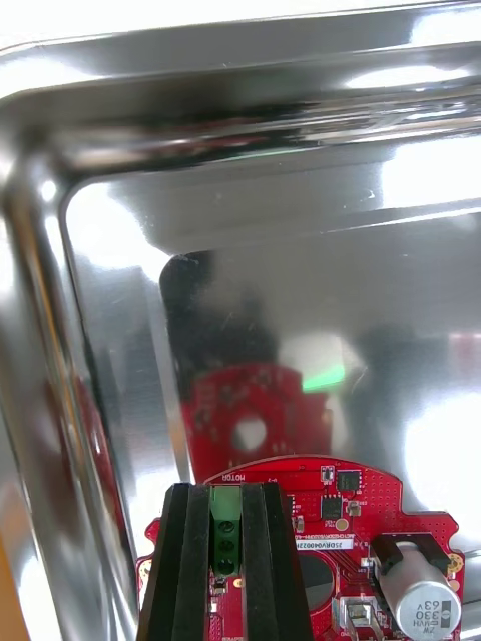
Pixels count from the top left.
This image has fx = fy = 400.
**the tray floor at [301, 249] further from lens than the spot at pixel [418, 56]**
Yes

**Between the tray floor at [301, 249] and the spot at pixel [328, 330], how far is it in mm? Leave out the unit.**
32

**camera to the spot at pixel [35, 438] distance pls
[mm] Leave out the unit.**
120

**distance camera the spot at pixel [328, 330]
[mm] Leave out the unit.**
149

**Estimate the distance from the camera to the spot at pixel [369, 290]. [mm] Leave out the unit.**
149

